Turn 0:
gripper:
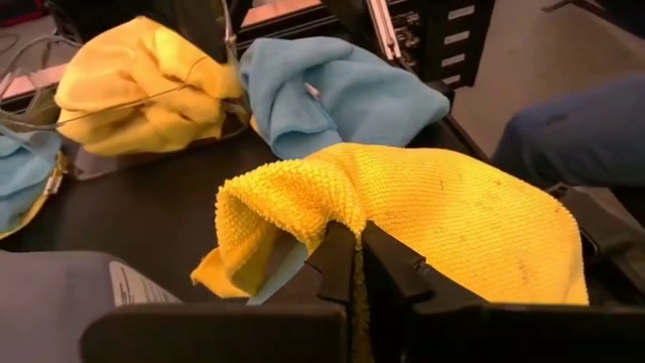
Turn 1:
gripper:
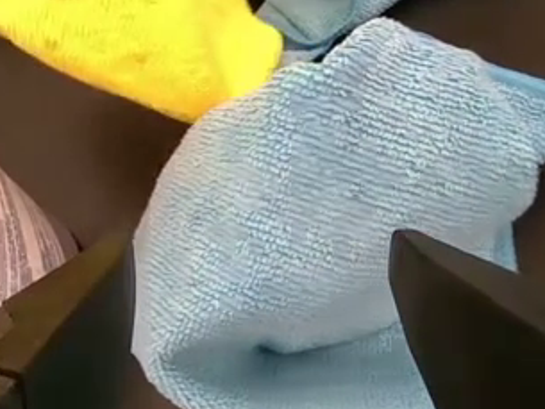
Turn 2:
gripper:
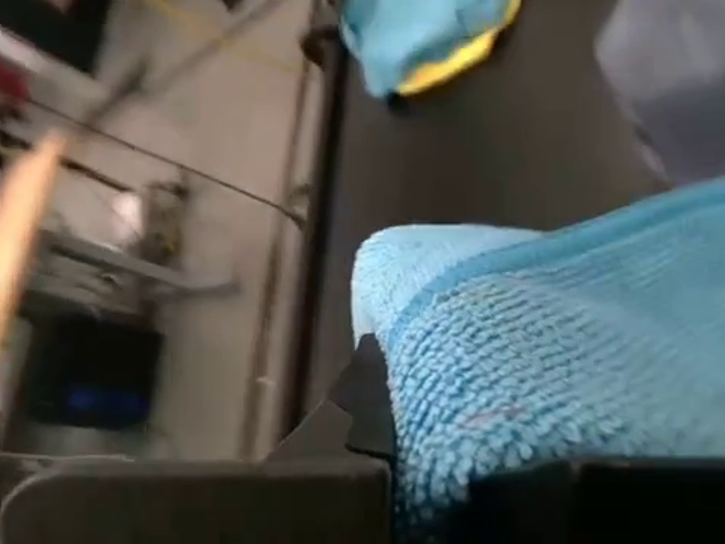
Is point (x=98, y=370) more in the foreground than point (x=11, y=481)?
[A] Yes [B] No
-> B
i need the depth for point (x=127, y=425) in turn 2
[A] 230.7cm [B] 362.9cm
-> A
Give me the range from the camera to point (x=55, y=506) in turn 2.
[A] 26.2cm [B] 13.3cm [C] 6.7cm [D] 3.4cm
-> D
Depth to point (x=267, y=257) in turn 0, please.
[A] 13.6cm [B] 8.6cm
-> A
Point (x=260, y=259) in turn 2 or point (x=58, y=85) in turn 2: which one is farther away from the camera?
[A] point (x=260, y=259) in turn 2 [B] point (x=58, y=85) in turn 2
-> B
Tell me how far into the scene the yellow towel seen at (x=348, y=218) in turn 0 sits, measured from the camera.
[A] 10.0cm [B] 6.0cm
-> A
